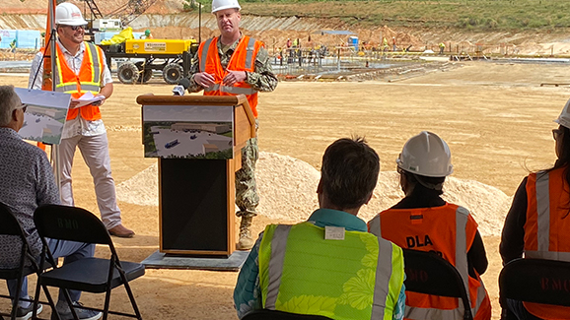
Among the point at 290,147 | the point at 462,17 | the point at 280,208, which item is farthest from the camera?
the point at 462,17

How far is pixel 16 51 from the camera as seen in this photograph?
177ft

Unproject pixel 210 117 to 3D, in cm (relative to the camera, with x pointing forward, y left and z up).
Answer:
(558, 53, 30)

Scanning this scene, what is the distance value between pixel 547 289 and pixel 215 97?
124 inches

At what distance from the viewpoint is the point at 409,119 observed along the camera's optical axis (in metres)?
18.4

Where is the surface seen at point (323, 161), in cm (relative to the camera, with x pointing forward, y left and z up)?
(266, -13, -1)

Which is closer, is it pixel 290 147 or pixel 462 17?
pixel 290 147

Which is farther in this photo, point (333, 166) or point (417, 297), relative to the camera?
point (417, 297)

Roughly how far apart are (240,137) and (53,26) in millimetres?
2065

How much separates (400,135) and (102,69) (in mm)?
9847

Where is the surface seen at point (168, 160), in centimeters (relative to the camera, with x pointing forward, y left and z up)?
(594, 89, -1)

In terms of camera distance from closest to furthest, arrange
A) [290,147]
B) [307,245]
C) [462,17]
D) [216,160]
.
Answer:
[307,245] < [216,160] < [290,147] < [462,17]

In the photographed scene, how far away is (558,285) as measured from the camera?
9.33 ft

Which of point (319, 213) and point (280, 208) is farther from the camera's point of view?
point (280, 208)

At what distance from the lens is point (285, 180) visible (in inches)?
350

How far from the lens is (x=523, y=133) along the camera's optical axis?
626 inches

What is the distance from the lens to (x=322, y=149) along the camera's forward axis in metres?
13.8

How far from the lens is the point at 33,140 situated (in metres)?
6.05

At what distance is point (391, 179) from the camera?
8957 mm

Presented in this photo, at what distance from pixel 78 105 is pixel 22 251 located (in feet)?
8.13

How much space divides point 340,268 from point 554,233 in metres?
1.17

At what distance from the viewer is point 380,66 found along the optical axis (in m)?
41.2

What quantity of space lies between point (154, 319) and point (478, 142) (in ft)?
35.5
